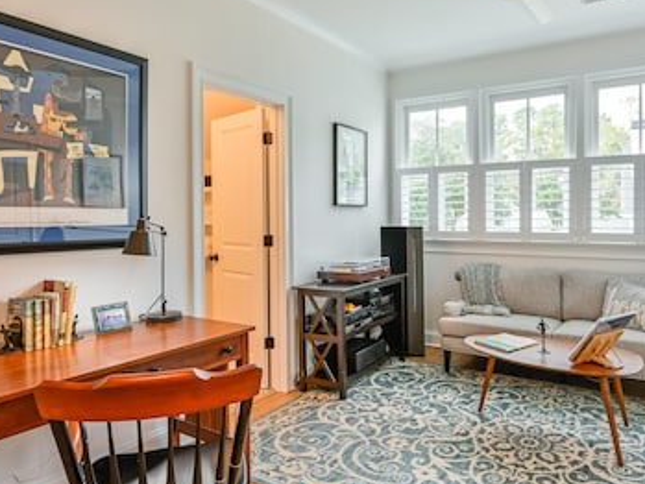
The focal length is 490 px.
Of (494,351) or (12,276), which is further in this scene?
(494,351)

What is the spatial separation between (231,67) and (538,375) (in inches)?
128

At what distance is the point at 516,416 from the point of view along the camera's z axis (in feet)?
10.1

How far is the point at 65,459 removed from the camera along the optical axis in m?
1.38

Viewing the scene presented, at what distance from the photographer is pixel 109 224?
8.21 feet

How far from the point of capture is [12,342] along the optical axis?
2.12 m

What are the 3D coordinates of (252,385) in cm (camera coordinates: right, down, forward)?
(-20, 42, 147)

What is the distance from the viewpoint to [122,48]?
2541 mm

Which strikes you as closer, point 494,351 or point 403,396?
point 494,351

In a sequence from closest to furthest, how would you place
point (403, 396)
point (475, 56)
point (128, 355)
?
point (128, 355) < point (403, 396) < point (475, 56)

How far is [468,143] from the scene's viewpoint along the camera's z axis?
462 centimetres

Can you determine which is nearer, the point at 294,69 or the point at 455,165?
the point at 294,69

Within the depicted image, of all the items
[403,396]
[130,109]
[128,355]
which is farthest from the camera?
[403,396]

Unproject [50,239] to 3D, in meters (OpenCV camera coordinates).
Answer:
(-1.20, -0.02, 2.27)

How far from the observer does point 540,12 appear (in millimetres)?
2813

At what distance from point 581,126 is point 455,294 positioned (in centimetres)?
191

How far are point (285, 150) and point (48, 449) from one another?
7.56ft

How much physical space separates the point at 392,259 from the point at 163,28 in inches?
106

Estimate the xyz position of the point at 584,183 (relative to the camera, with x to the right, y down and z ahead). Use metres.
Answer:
(2.27, -0.51, 4.01)

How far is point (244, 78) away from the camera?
10.7 feet

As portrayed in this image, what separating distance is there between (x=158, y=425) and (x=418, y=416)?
5.12ft

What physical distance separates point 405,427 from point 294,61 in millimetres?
2719

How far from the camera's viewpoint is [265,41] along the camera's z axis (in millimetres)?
3415
